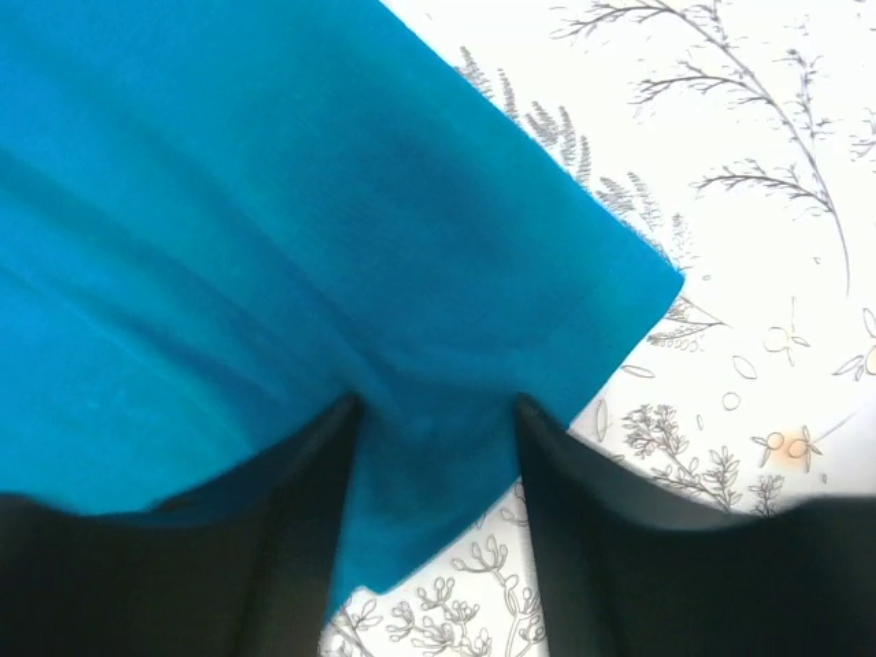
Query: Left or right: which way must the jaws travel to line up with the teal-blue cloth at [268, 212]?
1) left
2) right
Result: 1) left
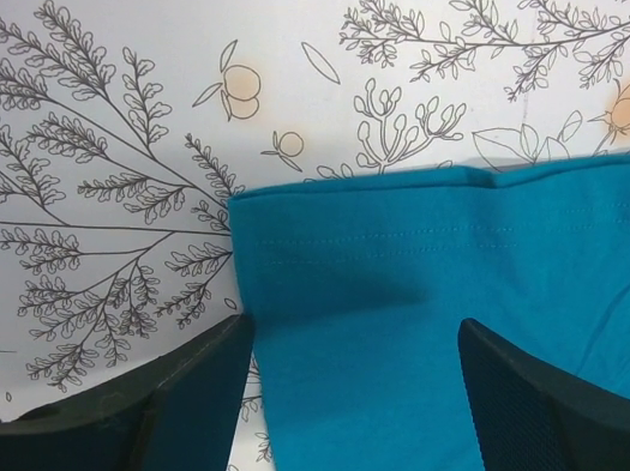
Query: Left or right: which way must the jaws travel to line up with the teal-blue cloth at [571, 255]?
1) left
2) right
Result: 2) right
